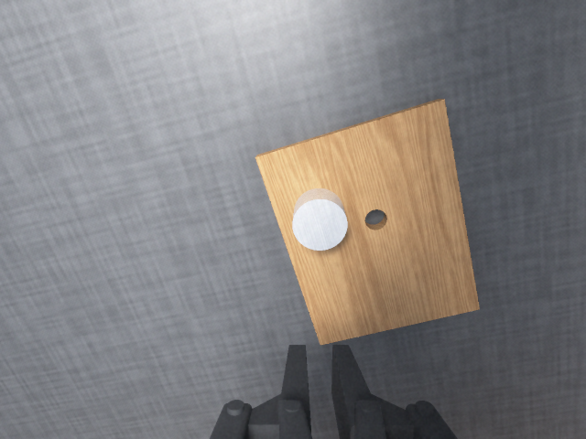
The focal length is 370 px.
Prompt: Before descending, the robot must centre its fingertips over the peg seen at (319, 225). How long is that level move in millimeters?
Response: 11

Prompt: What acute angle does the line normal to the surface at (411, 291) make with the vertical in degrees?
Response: 0

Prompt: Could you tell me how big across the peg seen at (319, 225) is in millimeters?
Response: 38

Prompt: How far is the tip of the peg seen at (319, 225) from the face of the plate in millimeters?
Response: 28

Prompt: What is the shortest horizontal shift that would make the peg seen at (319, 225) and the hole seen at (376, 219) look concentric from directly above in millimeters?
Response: 44

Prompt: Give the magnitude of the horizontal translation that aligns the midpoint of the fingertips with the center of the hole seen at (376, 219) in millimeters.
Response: 47

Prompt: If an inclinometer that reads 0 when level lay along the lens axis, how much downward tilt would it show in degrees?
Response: 70

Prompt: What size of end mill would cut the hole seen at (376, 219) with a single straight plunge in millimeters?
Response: 17

